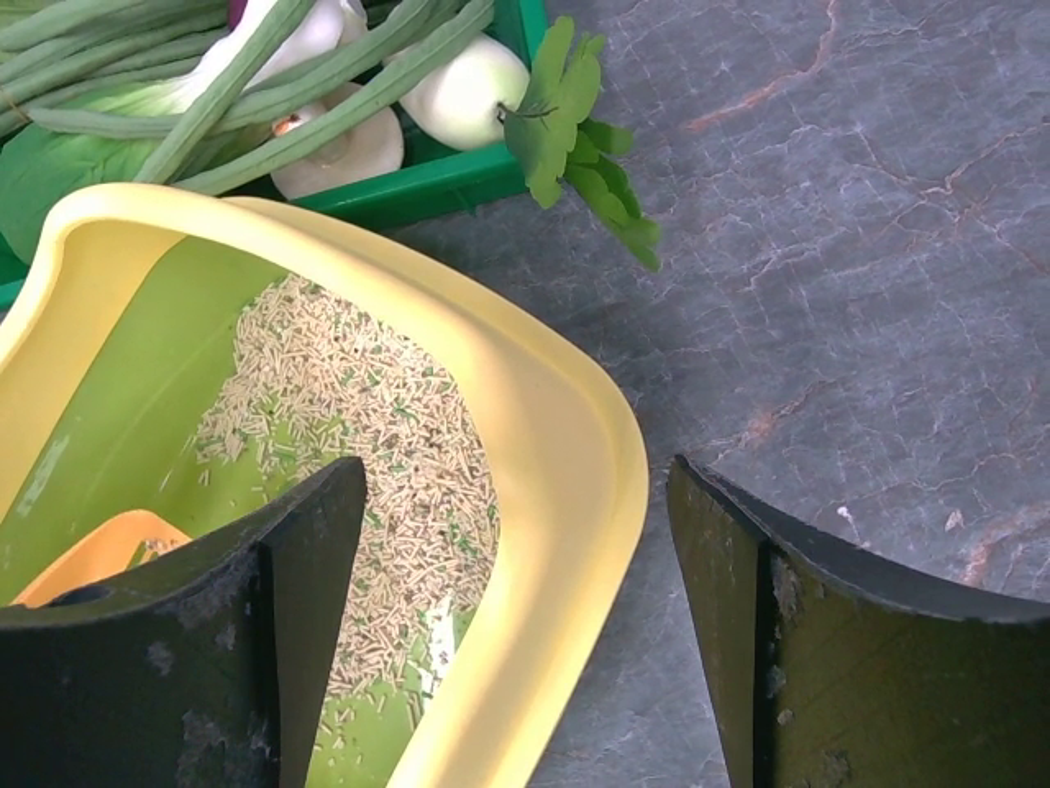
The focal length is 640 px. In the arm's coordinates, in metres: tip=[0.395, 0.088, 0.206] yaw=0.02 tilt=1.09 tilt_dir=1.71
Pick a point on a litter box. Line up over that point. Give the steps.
Litter box: at (143, 274)
Where the gripper would land: (553, 485)
Error right in the picture: about -0.204 m
Error up in the picture: about 0.106 m
Picture right, in the arm's axes = (cos(yaw), sin(yaw)) = (cos(0.02), sin(0.02)) = (1.000, 0.020)
Picture up, in the arm's axes = (-sin(yaw), cos(yaw)) = (-0.020, 1.000)
Move = error right * picture right + error up * picture up = -0.204 * (1.000, 0.020) + 0.106 * (-0.020, 1.000) = (-0.206, 0.102) m
Target = tip + move = (0.395, 0.088) + (-0.206, 0.102) = (0.189, 0.190) m
Distance to move = sqrt((-0.206)^2 + 0.102^2) = 0.230 m
Lined up already (within 0.02 m)? 0.230 >= 0.02, so no
